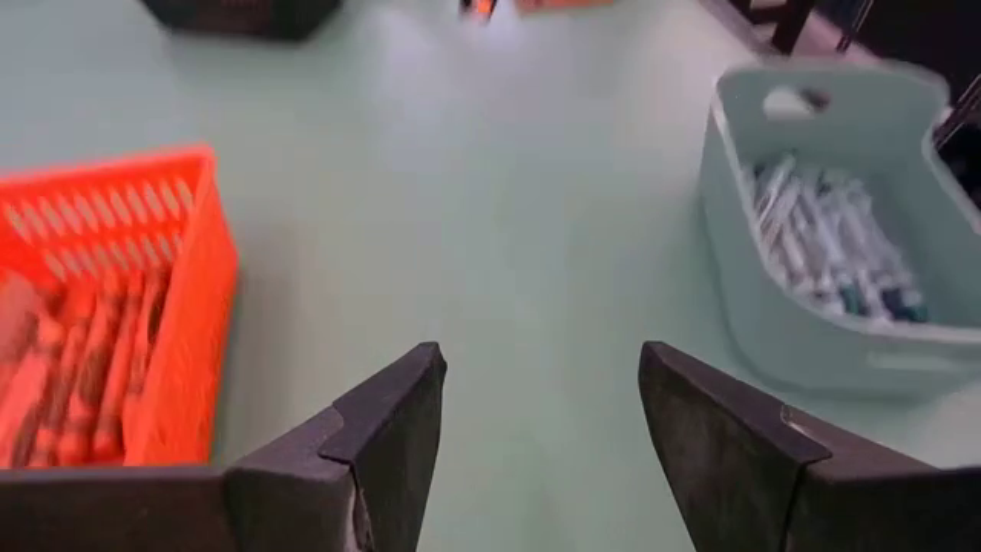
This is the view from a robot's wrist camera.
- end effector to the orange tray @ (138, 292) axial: 11.1 cm
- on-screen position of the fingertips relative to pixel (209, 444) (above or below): Above
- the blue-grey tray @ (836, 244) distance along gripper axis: 12.1 cm
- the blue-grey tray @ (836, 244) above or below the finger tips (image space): Above
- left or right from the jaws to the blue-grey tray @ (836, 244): Right
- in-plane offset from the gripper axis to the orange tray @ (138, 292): Left by 17.2 cm, then down by 2.6 cm
